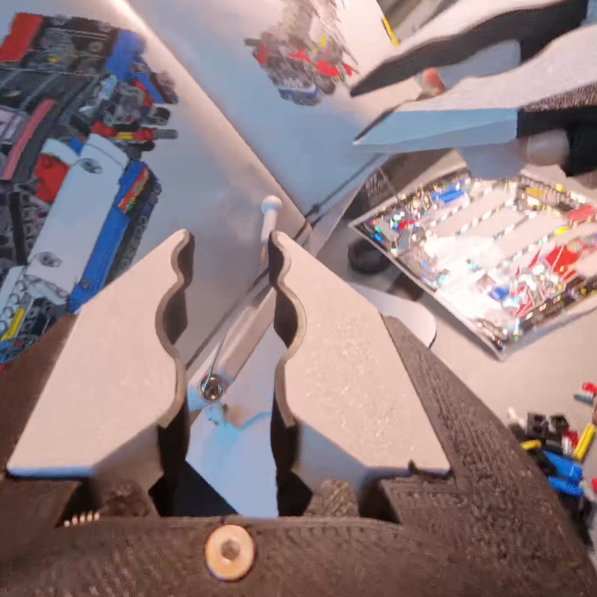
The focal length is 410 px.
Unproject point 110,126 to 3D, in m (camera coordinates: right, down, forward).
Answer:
(-0.077, -0.070, 0.151)

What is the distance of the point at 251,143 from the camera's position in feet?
0.672

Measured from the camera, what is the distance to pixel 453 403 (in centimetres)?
8.1

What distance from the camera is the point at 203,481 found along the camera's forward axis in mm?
328

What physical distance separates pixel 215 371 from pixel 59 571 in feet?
0.455

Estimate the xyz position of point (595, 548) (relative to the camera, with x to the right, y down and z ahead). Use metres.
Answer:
(0.154, 0.132, 0.259)

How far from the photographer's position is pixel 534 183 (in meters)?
0.424

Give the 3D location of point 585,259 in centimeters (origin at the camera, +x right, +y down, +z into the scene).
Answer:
(22.3, -3.5, 37.0)

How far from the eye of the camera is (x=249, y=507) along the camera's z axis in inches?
12.00

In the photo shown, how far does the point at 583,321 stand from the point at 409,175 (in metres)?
0.237

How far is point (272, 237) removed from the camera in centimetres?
12.6

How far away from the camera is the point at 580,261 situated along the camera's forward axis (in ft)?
1.214

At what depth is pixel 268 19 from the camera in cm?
19.8

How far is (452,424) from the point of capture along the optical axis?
3.04 inches
